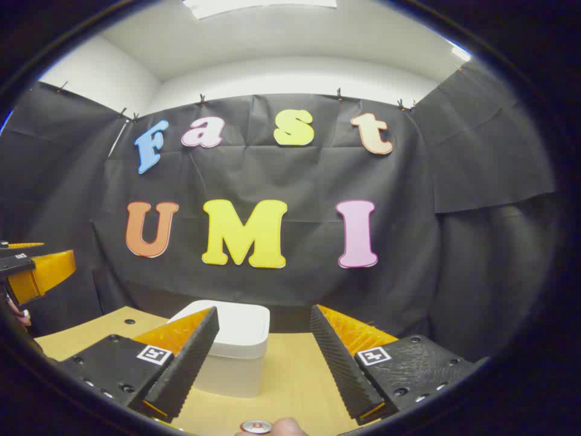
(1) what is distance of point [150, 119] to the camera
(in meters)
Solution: 0.864 m
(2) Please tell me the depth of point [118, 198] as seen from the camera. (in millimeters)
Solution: 731 mm
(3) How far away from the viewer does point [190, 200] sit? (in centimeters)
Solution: 76.3 cm
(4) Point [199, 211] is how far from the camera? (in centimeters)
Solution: 75.5 cm
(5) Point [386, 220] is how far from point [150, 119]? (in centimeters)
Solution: 151.1 cm
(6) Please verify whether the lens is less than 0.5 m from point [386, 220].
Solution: nope
